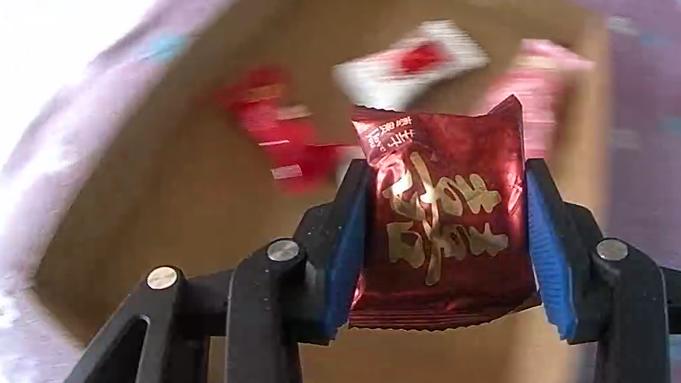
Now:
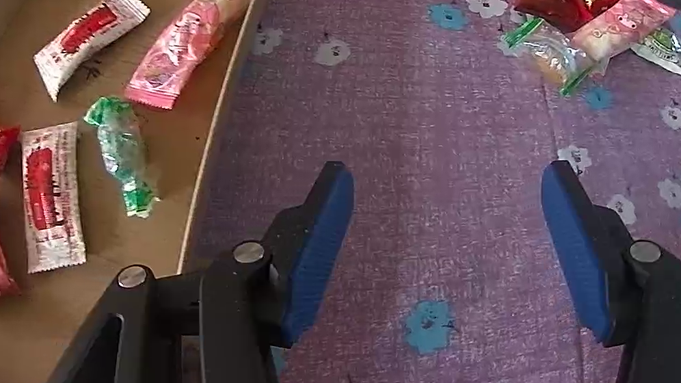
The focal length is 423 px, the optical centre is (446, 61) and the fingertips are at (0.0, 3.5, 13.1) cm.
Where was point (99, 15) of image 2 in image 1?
[429, 49]
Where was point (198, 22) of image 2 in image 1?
[550, 91]
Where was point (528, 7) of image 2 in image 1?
out of view
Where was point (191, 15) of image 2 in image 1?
[541, 81]
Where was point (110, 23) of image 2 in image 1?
[448, 61]
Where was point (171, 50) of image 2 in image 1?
[529, 109]
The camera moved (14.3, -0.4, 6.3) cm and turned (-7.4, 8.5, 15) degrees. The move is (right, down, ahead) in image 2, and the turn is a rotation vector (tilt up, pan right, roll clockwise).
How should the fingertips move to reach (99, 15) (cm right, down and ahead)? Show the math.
In image 1: (429, 49)
Lens distortion: too large to triangulate
Depth by eye: about 17.8 cm
Right of the camera: about -19.7 cm
Down from the camera: about -2.6 cm
From the fingertips = (right, down, depth) - fingertips = (-19.7, -2.6, 17.8) - (0.0, 3.5, 13.1) = (-19.7, -6.1, 4.7) cm
Would the fingertips close on that exact spot? no
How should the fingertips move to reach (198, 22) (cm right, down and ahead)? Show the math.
In image 1: (550, 91)
Lens distortion: too large to triangulate
Depth by eye: about 18.9 cm
Right of the camera: about -12.7 cm
Down from the camera: about -2.0 cm
From the fingertips = (right, down, depth) - fingertips = (-12.7, -2.0, 18.9) - (0.0, 3.5, 13.1) = (-12.7, -5.5, 5.8) cm
Would the fingertips close on that exact spot? no
